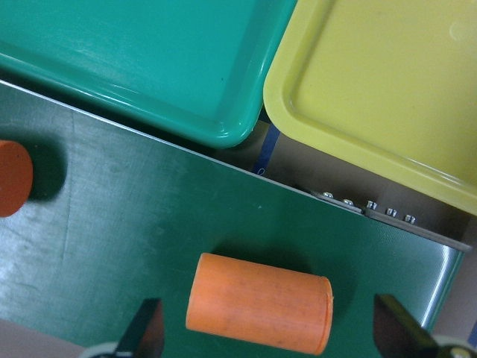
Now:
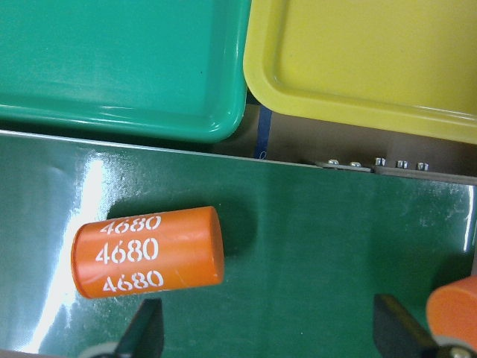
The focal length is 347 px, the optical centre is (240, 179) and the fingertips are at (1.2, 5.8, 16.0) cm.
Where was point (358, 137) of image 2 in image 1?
[355, 177]
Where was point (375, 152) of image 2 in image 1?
[367, 194]
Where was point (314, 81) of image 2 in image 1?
[326, 115]
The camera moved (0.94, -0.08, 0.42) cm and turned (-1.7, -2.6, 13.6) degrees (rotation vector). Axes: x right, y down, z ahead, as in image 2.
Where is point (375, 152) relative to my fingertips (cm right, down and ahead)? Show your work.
In image 1: (367, 194)
Lens distortion: small
Without the rotation = (367, 194) rotated by (1.7, 2.6, -13.6) degrees = (384, 151)
Shift in x = 384 − 375 = 9 px, too small to triangulate
Depth ≈ 28.9 cm
Right of the camera = (x − centre x) × depth ÷ focal length = (375 − 240) × 28.9 ÷ 347 = 11.2 cm
Down from the camera = (y − centre y) × depth ÷ focal length = (152 − 179) × 28.9 ÷ 347 = -2.2 cm
Offset = (right, down, depth) − fingertips = (11.2, -2.2, 28.9) − (1.2, 5.8, 16.0) = (10.0, -8.0, 12.9) cm
If I closed now, would that point be between the fingertips? no
